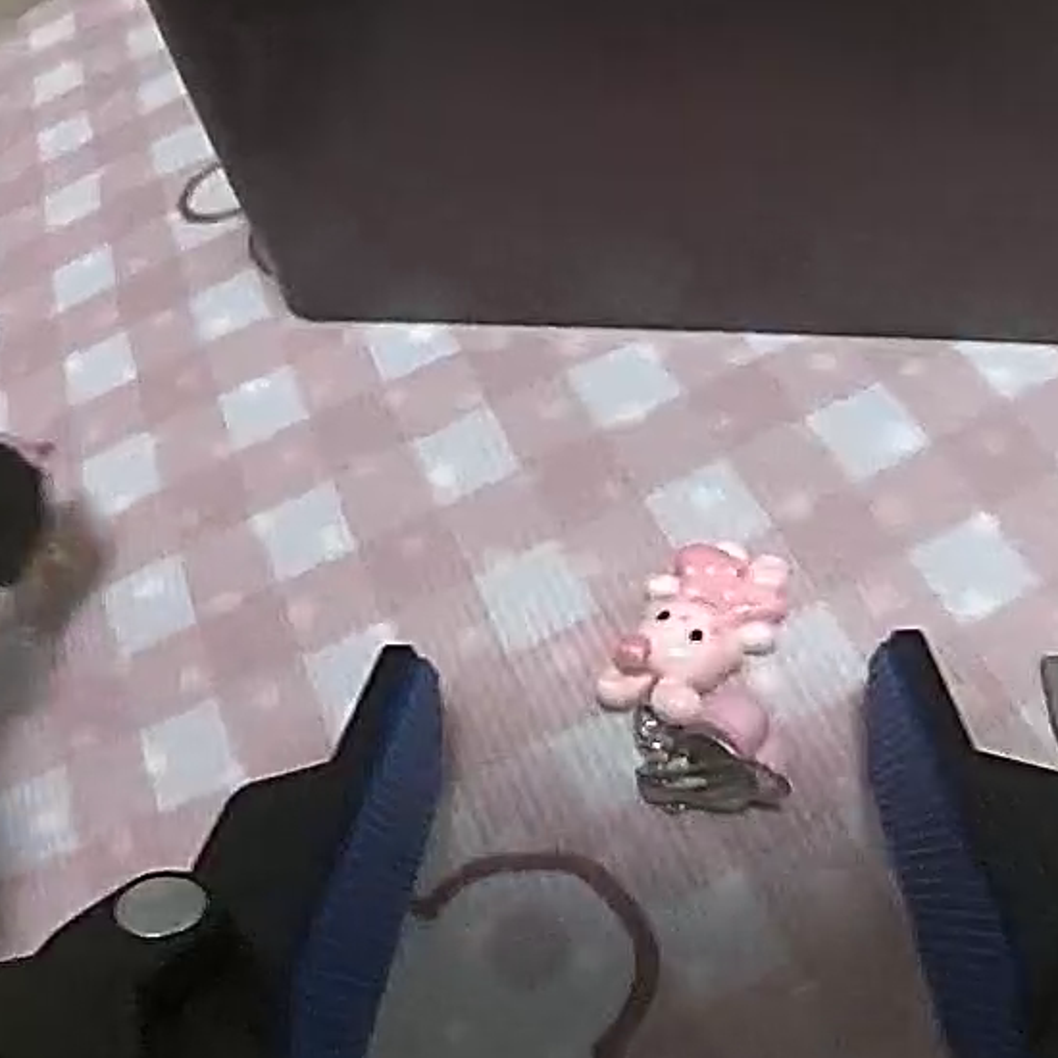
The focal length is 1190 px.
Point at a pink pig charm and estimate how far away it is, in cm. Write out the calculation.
Position in the image: (722, 604)
Endpoints: (675, 726), (739, 550)
Apparent size = √((739 − 675)² + (726 − 550)²) = 187 px
Real size ≈ 2.3 cm
Depth = focal length × real size / apparent size = 1190 × 2.3 / 187 = 14.6 cm
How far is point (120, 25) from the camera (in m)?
0.250
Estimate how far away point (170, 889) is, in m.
0.076
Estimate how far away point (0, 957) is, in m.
0.121
